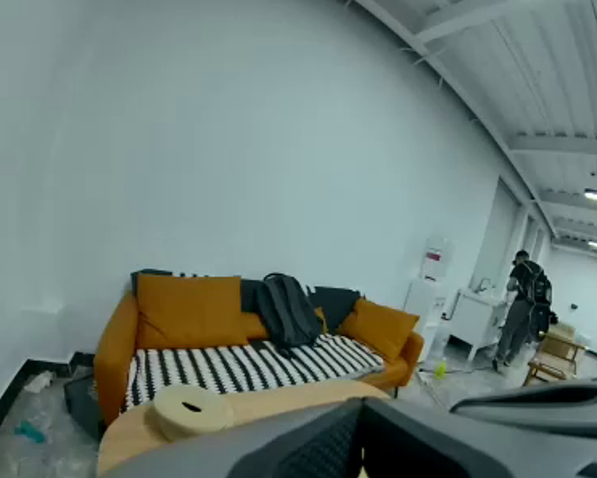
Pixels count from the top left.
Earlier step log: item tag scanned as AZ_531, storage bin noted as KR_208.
How far is the sofa at <182, 309> from where the picture was taken in metres? Leave out the unit. 1.13
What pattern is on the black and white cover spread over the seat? zigzag stripes
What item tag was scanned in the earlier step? AZ_531
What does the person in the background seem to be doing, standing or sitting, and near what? standing near a white cabinet
Check whether point <424, 161> lies at a greater depth than point <235, 105>. yep
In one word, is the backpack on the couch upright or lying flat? upright
